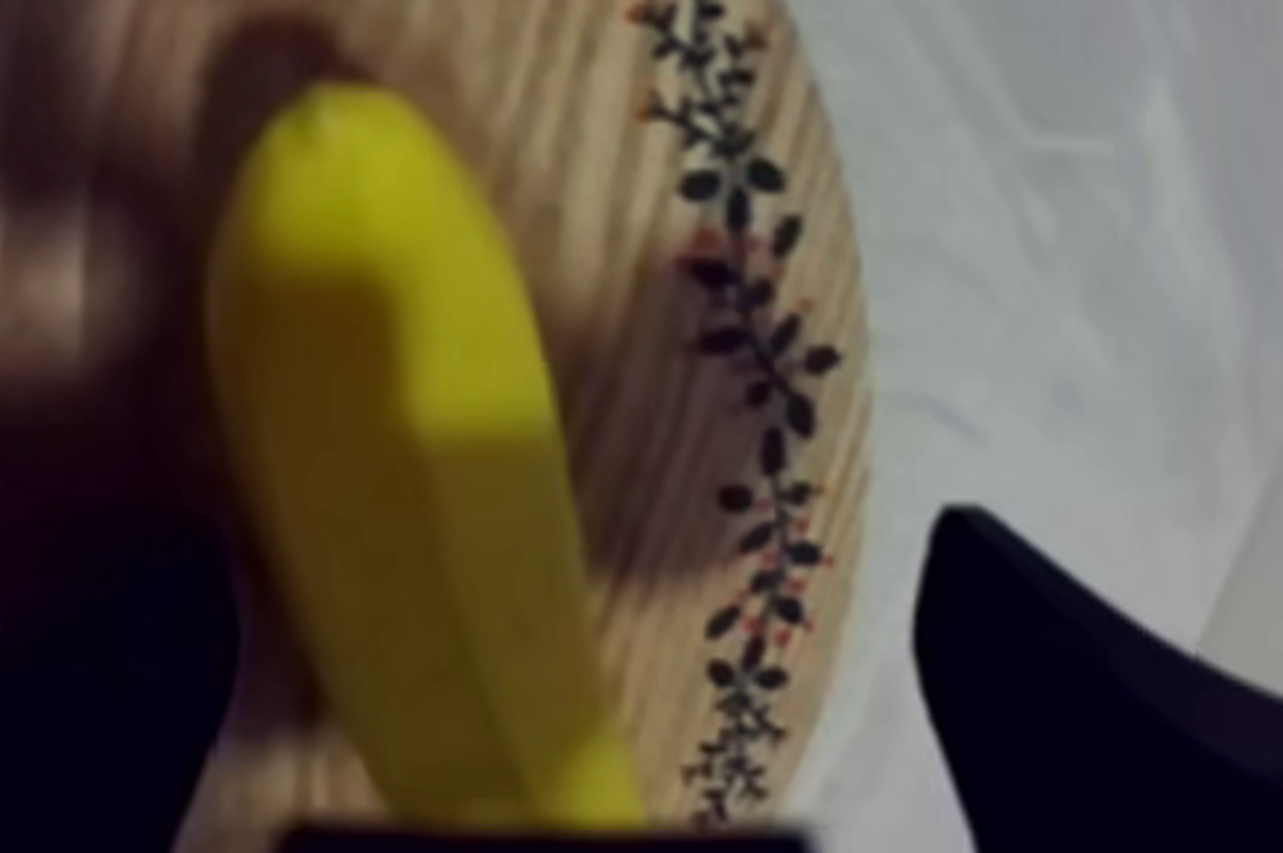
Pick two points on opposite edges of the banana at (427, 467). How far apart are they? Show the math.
Actual size ≈ 3.3 cm
Edge pixels: (250, 507), (561, 438)
Apparent size = √((561 - 250)² + (507 - 438)²) = 319 px
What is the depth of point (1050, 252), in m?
0.227
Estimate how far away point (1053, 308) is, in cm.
23.3
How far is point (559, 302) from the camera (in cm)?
15.2
